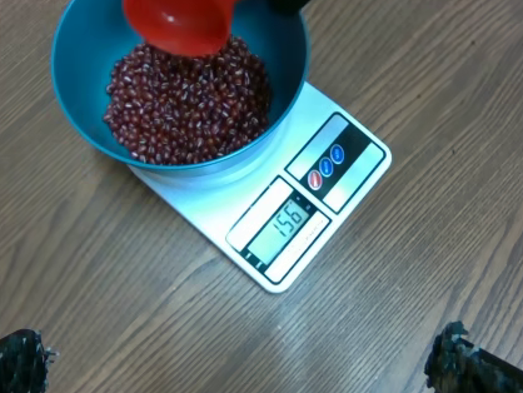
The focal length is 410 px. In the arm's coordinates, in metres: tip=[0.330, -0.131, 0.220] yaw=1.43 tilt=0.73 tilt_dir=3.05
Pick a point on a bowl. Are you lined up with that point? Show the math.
Bowl: at (95, 35)
Going straight down, the gripper lands at: (253, 334)
Offset right in the image ≈ -0.114 m
Offset up in the image ≈ 0.207 m
Image right, in the arm's axes = (cos(yaw), sin(yaw)) = (cos(1.43), sin(1.43)) = (0.140, 0.990)
Image up, in the arm's axes = (-sin(yaw), cos(yaw)) = (-0.990, 0.140)
Move = offset right × image right + offset up × image up = -0.114 × (0.140, 0.990) + 0.207 × (-0.990, 0.140) = (-0.221, -0.084) m
Target = tip + move = (0.330, -0.131) + (-0.221, -0.084) = (0.109, -0.215) m
Distance to move = √((-0.221)² + (-0.084)²) = 0.236 m
Lined up (within 0.02 m)? 0.236 ≥ 0.02, so no
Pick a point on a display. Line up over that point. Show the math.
Display: at (284, 223)
Going straight down, the gripper lands at: (253, 334)
Offset right in the image ≈ 0.024 m
Offset up in the image ≈ 0.082 m
Image right, in the arm's axes = (cos(yaw), sin(yaw)) = (cos(1.43), sin(1.43)) = (0.140, 0.990)
Image up, in the arm's axes = (-sin(yaw), cos(yaw)) = (-0.990, 0.140)
Move = offset right × image right + offset up × image up = 0.024 × (0.140, 0.990) + 0.082 × (-0.990, 0.140) = (-0.078, 0.035) m
Target = tip + move = (0.330, -0.131) + (-0.078, 0.035) = (0.252, -0.096) m
Distance to move = √((-0.078)² + 0.035²) = 0.085 m
Lined up before moving (within 0.02 m)? 0.085 ≥ 0.02, so no
